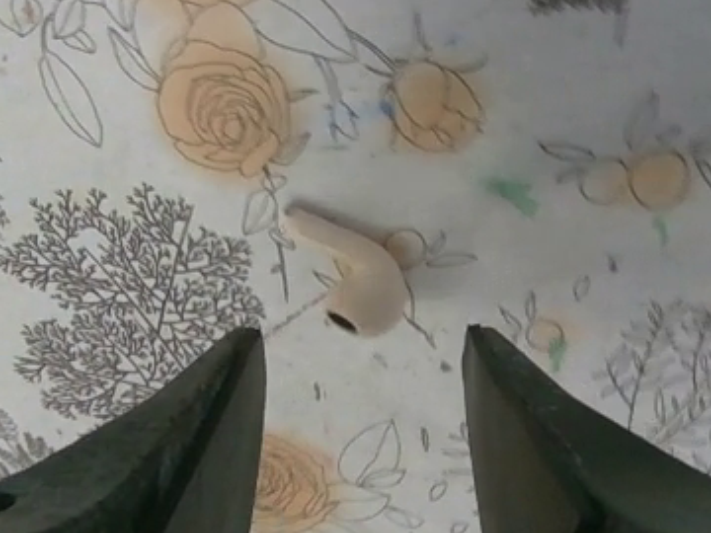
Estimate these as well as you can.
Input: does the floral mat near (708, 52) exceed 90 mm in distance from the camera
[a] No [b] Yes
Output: b
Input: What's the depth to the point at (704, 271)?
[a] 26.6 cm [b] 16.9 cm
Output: b
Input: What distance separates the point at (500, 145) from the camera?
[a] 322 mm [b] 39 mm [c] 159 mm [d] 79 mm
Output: c
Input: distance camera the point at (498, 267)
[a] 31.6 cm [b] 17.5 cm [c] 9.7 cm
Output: b
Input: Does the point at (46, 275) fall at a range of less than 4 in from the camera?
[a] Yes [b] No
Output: b
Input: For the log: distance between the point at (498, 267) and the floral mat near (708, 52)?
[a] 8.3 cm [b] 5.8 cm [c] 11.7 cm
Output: b
